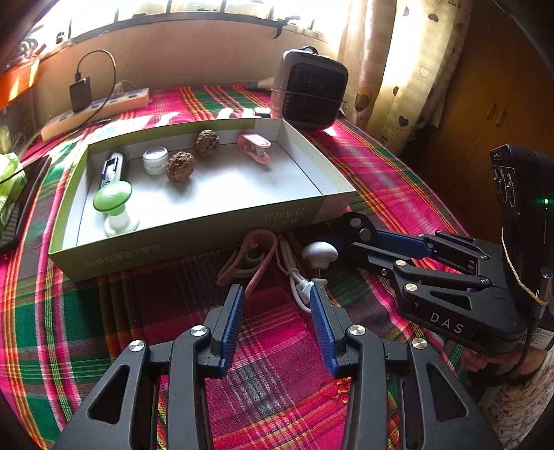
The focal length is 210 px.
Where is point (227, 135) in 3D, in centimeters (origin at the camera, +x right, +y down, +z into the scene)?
(-5.8, -11.8, 22.8)

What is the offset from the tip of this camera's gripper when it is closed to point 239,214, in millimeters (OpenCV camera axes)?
(-23, -48, 1)

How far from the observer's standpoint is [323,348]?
0.266 ft

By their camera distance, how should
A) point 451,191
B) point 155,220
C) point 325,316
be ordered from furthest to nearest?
point 451,191, point 155,220, point 325,316

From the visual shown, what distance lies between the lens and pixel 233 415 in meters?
0.08

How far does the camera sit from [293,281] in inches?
5.58

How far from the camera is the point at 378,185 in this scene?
0.27 meters

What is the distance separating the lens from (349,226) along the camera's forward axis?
0.545 ft

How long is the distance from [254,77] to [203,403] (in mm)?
667

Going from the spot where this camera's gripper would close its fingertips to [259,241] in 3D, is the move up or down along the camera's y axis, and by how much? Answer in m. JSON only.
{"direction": "up", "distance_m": 0.031}

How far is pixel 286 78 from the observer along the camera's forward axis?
246mm

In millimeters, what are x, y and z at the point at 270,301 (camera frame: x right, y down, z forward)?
(-4, 43, 135)

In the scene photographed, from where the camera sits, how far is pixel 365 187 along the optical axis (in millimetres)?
253

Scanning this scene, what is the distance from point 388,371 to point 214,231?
0.402ft

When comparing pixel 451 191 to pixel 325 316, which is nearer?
pixel 325 316

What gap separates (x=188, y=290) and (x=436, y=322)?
0.475 feet

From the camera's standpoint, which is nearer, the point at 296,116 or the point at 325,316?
the point at 325,316

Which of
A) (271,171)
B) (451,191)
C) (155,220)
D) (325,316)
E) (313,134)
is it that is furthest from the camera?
(451,191)

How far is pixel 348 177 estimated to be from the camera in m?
0.26

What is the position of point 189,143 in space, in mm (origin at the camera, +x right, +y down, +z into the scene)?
(-99, -104, 212)

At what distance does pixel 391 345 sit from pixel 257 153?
0.692ft

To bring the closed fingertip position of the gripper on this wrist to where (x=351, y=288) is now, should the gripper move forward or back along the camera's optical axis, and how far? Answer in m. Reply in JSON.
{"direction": "forward", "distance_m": 0.025}

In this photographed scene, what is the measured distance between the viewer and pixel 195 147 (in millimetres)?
196

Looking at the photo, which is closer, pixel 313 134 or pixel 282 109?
pixel 282 109

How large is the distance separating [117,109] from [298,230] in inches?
15.62

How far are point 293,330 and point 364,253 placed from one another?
0.247 ft

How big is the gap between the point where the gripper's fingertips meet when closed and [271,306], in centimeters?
1.2
